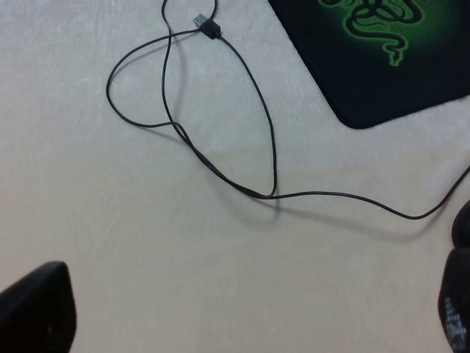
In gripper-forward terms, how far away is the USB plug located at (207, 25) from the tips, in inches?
About 15.6 in

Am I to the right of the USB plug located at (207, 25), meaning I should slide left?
Yes

